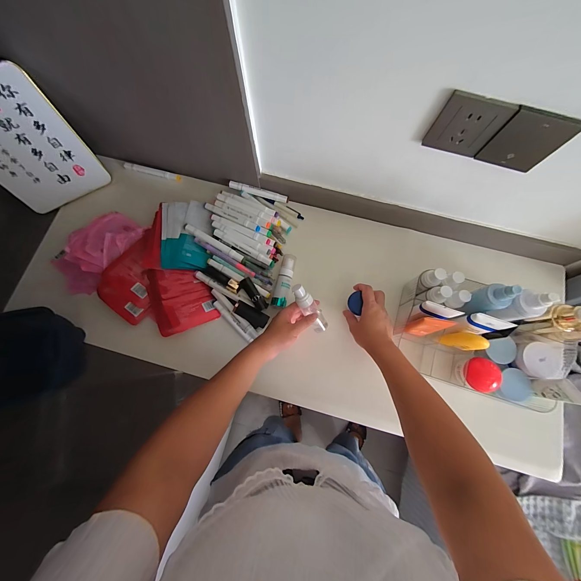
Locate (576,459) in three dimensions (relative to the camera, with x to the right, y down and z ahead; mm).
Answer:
(735, 434, 673)

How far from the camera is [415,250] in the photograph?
58.9cm

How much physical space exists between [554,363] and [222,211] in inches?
28.71

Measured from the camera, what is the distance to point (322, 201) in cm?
64.1

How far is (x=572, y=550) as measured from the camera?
674 mm

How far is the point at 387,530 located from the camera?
0.713 ft

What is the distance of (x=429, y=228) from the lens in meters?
0.58

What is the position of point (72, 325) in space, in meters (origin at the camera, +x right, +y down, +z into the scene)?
(-0.442, 0.070, 0.530)

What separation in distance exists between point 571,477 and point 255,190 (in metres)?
1.07

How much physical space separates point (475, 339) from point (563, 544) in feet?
2.41

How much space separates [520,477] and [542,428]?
0.35 meters

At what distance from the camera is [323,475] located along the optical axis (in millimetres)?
300

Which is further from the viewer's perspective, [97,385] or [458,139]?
[97,385]

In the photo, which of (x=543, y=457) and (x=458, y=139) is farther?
(x=543, y=457)

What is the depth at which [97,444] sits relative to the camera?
0.56m

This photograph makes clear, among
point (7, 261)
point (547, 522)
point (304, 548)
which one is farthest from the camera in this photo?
point (547, 522)

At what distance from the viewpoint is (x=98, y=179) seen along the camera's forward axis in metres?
0.63

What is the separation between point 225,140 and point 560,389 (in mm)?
758

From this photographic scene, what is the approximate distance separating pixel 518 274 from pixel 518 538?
0.57 m

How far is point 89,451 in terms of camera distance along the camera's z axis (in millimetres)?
550

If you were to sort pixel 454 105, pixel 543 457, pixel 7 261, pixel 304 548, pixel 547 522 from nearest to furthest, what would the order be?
pixel 304 548 → pixel 454 105 → pixel 543 457 → pixel 7 261 → pixel 547 522

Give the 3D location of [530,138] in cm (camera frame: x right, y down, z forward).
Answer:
(33.5, -21.3, 36.5)

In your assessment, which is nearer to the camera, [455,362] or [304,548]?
[304,548]
